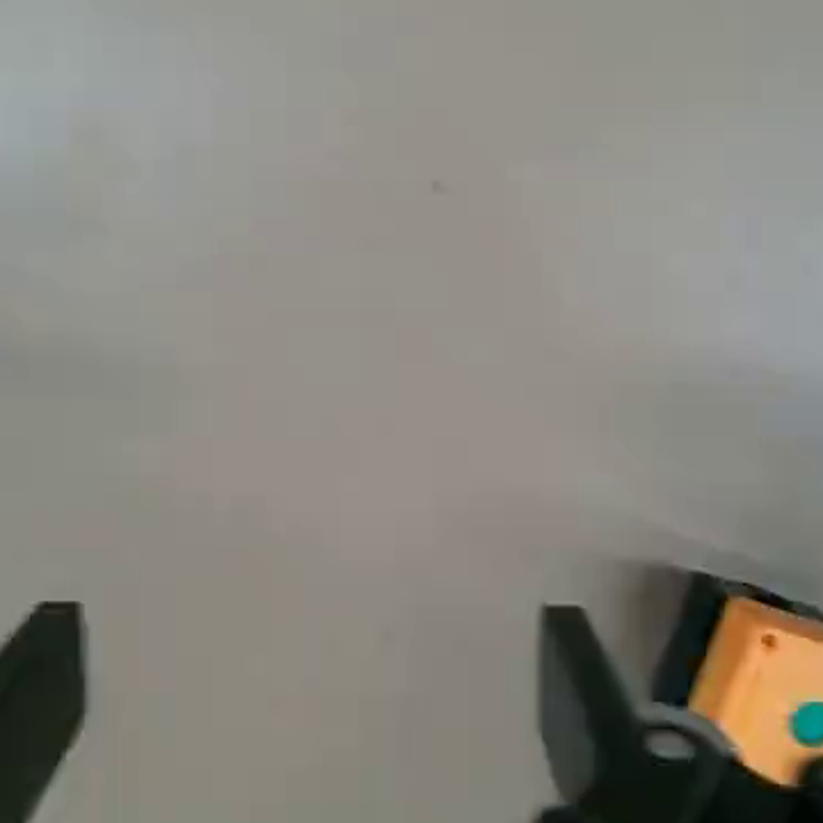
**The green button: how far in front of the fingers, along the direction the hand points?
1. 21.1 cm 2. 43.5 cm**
1

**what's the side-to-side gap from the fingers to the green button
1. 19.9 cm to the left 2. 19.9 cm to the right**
2

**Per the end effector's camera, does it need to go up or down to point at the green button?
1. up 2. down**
2

